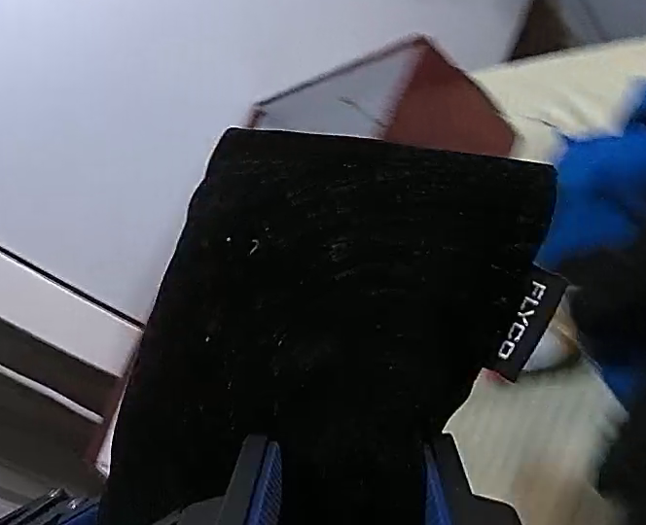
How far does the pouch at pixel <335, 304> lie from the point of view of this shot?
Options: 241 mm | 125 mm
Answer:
125 mm
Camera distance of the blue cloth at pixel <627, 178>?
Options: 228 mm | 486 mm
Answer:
228 mm
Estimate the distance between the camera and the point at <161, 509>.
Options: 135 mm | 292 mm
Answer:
135 mm
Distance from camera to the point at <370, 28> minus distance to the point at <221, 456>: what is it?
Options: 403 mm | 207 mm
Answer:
403 mm
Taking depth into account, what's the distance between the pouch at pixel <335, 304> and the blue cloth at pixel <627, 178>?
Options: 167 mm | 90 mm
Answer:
167 mm
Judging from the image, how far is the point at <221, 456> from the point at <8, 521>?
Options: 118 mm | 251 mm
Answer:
118 mm
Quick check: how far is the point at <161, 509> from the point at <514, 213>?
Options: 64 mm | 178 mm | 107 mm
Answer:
107 mm
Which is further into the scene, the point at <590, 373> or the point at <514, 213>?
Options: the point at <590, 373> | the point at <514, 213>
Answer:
the point at <590, 373>
